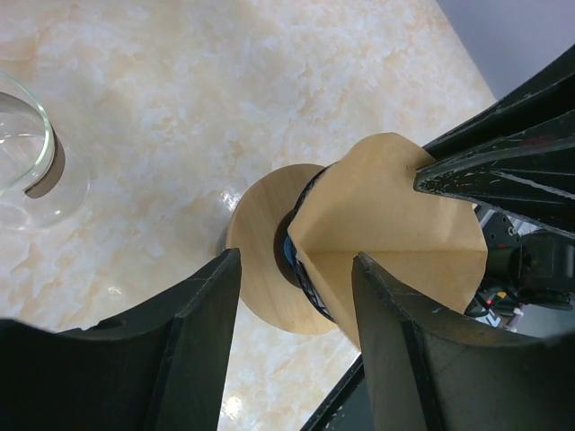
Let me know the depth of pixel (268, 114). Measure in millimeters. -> 405 mm.
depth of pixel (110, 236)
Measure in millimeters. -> 323 mm.
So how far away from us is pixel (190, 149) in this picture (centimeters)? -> 36.2 cm.
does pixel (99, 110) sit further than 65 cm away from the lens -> Nope.
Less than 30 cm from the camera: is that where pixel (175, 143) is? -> Nope.
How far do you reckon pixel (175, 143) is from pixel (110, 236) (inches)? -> 4.4 in.
